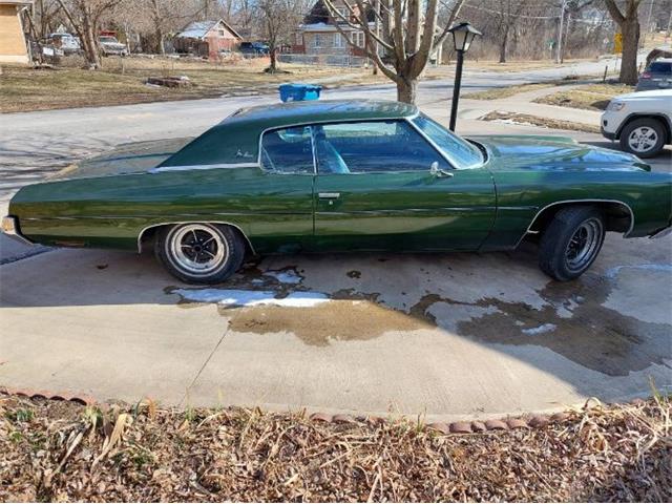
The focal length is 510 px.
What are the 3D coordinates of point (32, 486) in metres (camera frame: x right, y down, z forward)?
(-1.24, 0.96, 2.09)

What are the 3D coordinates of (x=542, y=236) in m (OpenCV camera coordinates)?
(1.62, -0.12, 4.03)

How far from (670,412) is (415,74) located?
5409 millimetres

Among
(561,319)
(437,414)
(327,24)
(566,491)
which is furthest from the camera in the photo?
(327,24)

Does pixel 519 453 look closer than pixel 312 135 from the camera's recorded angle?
Yes

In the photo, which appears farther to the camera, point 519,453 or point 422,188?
point 422,188

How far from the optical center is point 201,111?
16156 millimetres

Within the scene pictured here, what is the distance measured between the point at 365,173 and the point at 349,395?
1726 mm

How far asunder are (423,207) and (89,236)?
2493 millimetres

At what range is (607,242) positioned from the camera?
4922 millimetres

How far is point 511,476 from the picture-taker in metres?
2.16

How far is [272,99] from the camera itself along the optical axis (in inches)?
808

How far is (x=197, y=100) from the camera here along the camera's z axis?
65.0ft

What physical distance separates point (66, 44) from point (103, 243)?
153 ft

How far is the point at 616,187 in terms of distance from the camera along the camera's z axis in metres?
3.81

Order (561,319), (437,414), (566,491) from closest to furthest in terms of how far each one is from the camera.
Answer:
(566,491) → (437,414) → (561,319)

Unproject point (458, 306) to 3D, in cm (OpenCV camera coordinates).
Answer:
(89, 39, 371)

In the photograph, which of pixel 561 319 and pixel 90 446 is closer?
pixel 90 446

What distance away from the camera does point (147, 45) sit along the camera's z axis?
2026 inches

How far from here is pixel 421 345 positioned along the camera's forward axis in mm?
3207

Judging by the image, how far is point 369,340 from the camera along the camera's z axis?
129 inches

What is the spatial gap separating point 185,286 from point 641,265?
12.7 ft

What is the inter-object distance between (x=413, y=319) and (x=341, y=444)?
1.36m
